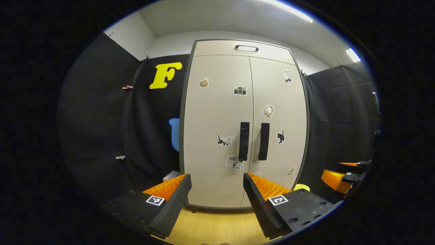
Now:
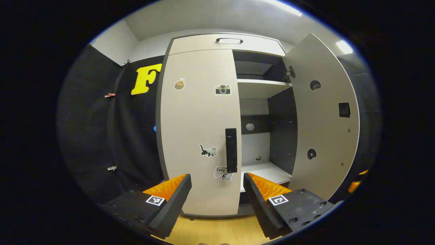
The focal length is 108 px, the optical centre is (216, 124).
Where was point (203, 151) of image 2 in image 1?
[219, 141]
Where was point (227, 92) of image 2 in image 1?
[244, 92]
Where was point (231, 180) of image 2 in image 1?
[240, 169]
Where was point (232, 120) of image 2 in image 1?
[246, 116]
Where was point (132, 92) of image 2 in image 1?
[151, 86]
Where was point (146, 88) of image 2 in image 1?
[165, 84]
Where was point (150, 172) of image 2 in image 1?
[159, 164]
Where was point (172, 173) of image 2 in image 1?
[187, 159]
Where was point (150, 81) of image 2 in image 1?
[169, 78]
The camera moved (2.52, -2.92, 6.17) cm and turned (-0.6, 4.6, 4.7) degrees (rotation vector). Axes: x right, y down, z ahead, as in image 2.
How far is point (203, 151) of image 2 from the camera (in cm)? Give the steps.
In image 1: (219, 141)
Lens distortion: too large to triangulate
Depth ≈ 31.9 cm
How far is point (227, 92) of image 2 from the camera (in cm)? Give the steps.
In image 1: (244, 92)
Lens distortion: too large to triangulate
Depth ≈ 32.0 cm
